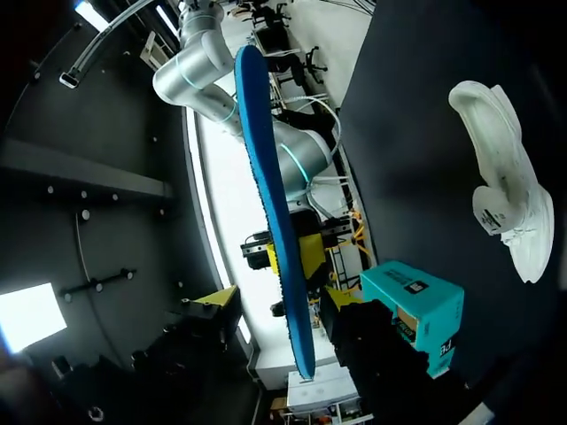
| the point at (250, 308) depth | 10.8 feet |
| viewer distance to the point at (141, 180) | 6.8 feet |
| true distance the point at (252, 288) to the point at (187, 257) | 4.3 feet |
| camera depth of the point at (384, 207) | 2.1 feet |
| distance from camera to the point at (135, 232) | 7.0 feet |
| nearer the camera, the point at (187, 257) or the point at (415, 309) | the point at (415, 309) |
